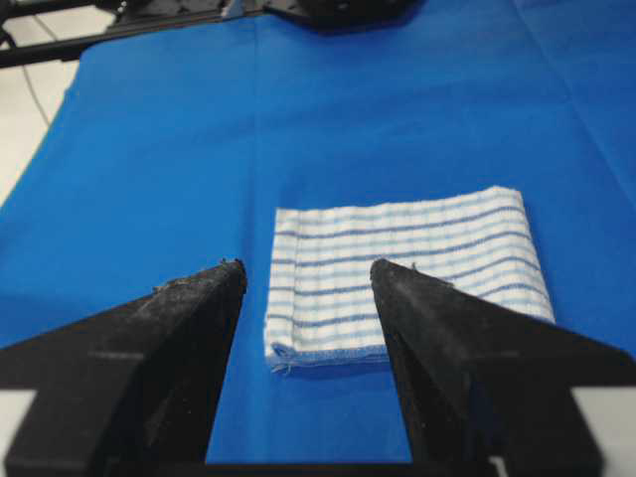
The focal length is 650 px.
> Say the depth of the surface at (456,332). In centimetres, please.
10 centimetres
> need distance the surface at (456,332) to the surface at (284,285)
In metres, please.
0.34 metres
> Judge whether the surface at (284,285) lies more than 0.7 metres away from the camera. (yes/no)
No
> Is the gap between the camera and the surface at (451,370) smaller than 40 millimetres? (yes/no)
No
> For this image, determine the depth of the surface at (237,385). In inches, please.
16 inches
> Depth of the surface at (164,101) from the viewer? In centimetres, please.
67 centimetres
